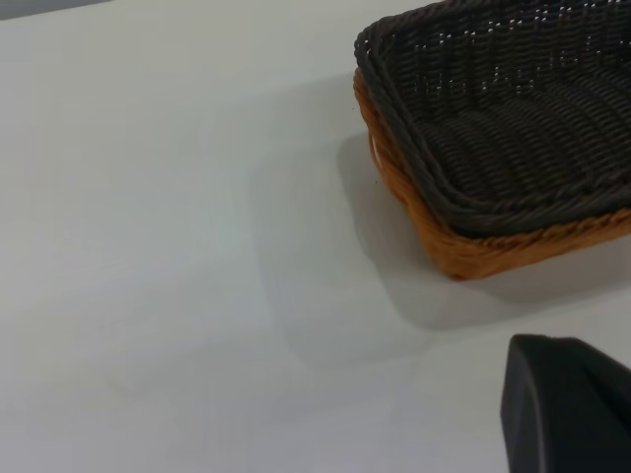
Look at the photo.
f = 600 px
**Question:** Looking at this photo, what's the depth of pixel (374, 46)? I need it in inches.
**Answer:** 17.9 inches

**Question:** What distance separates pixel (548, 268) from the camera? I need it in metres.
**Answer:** 0.464 metres

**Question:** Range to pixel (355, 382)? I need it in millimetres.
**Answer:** 410 millimetres

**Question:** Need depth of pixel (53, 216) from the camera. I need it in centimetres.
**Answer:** 48.3 centimetres

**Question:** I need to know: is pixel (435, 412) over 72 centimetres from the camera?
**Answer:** no

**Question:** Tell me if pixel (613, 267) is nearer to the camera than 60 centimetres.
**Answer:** yes

